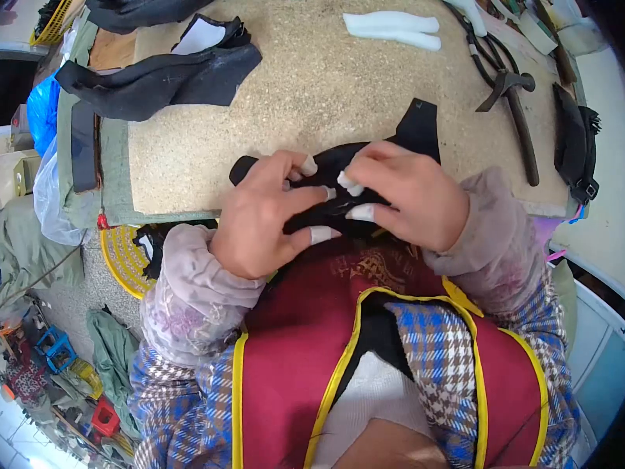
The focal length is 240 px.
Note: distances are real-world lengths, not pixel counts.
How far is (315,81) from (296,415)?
30.3 cm

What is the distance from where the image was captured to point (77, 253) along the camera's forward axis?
2.952 ft

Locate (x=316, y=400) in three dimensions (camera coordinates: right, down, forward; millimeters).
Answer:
(5, 115, 138)

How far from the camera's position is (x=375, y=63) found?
0.706 feet

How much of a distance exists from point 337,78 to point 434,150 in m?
0.130

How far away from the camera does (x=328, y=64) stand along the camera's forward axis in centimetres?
21.6

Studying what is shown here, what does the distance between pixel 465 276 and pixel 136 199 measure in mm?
384

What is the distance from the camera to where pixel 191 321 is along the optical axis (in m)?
0.177

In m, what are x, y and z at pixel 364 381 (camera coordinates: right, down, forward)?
(0.039, 0.105, 0.147)

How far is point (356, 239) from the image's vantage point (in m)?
0.326

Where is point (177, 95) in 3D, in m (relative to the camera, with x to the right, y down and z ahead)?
(-0.156, -0.166, 0.215)

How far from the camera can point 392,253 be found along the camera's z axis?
0.275m

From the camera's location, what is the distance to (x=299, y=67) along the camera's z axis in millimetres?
217

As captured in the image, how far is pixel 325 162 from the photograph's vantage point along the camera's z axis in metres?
0.249

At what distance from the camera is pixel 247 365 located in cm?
15.1
